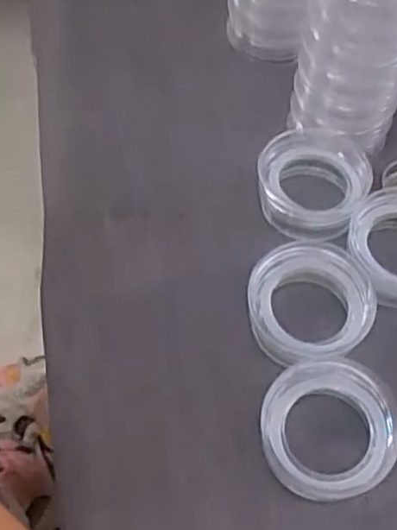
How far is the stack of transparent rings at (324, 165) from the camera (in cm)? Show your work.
Endpoints: (257, 184), (372, 184)
True size ≈ 7.1 cm
Size in the image = 372 − 257 = 115 px
Focal length ≈ 680 px
Distance = focal length × true size / size in the image = 680 × 7.1 / 115 = 42.0 cm
